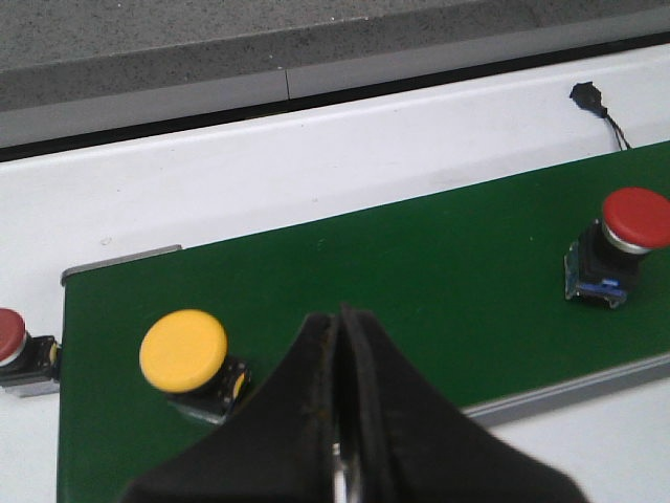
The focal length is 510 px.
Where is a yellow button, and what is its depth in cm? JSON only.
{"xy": [184, 346], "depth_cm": 24.7}
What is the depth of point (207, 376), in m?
0.24
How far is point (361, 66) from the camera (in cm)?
50.2
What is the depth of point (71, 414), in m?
0.29
